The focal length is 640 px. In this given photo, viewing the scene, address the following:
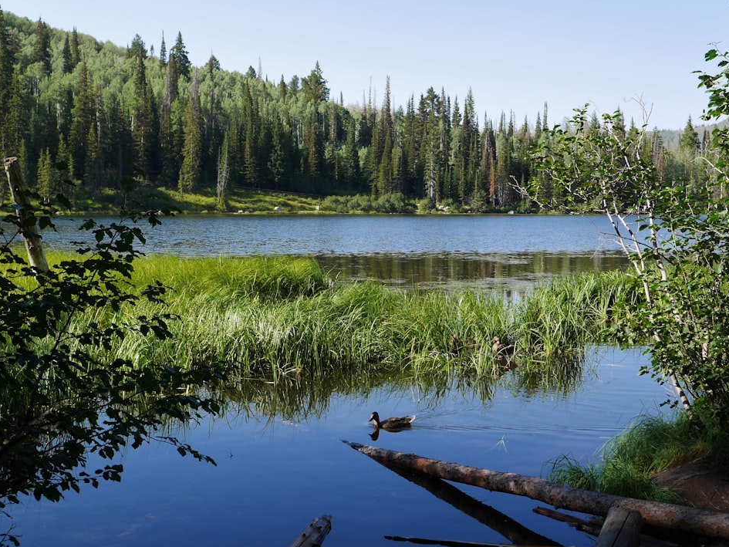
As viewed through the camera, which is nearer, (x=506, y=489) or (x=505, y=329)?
(x=506, y=489)

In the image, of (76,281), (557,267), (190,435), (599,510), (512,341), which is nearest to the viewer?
(76,281)

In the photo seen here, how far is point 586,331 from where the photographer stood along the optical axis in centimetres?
1261

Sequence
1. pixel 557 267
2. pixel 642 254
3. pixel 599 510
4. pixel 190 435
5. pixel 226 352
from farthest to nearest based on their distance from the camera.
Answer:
pixel 557 267
pixel 226 352
pixel 190 435
pixel 642 254
pixel 599 510

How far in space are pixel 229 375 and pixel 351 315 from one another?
264 cm

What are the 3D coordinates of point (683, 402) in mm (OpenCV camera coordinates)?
(3240, 1308, 6573)

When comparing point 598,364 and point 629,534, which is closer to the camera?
point 629,534

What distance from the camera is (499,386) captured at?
1001 centimetres

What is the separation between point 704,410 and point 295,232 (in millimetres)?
48965

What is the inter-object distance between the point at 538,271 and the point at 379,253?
38.4ft

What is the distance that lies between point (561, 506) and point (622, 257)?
34185mm

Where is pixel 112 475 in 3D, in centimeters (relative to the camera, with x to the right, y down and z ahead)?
(-144, 115, 365)

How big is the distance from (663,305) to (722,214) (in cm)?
146

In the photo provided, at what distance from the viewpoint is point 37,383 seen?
3.51 meters

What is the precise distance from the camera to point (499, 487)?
541 centimetres

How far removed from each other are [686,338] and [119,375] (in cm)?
495

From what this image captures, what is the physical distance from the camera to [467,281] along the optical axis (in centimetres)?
2348

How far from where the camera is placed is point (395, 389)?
9939mm

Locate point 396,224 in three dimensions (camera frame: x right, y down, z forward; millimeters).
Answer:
(3553, -5461, 72554)

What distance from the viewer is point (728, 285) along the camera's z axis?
6042 mm

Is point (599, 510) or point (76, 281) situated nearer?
point (76, 281)

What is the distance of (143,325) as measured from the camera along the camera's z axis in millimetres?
3806

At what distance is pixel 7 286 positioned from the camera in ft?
12.0
